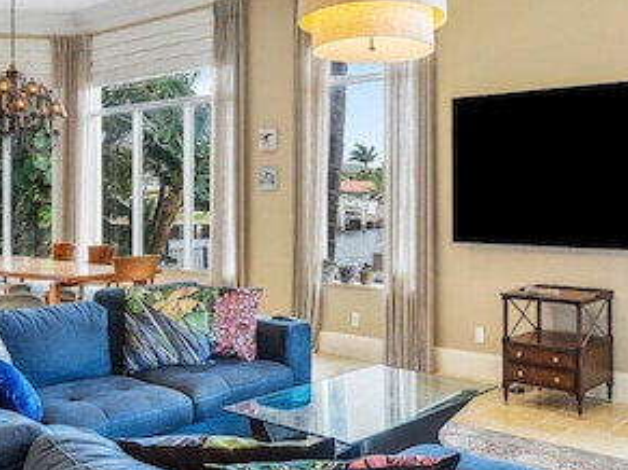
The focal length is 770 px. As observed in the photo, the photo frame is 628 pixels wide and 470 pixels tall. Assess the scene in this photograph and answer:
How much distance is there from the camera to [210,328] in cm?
413

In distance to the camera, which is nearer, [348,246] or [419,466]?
[419,466]

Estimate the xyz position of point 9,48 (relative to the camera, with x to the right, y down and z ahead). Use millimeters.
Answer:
(-3439, -2131, 8958)

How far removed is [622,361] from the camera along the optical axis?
4.75 metres

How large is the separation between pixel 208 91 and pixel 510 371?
4.36m

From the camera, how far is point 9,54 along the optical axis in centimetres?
895

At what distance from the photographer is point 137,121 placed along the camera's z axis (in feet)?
28.0

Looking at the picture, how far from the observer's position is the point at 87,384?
3685 millimetres

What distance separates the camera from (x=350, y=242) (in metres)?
6.46

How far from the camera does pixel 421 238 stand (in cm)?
566

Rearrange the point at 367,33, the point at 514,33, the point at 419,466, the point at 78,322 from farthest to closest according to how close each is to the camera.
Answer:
the point at 514,33
the point at 78,322
the point at 367,33
the point at 419,466

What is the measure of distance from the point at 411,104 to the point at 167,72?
3221 mm

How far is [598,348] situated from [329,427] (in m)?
2.42

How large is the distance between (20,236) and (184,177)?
263 centimetres

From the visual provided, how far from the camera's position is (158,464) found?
1.68 meters

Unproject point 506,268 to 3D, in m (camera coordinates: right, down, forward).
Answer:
(1.35, 0.23, 5.29)

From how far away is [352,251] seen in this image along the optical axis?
645 cm

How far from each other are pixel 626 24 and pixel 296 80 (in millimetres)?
2856

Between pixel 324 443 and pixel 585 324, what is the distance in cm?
279

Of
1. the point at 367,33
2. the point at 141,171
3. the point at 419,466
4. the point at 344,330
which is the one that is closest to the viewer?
the point at 419,466

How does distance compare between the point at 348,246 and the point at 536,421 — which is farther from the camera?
the point at 348,246

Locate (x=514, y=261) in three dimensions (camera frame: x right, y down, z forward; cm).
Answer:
(140, 19, 524)

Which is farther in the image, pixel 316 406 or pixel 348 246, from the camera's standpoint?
pixel 348 246
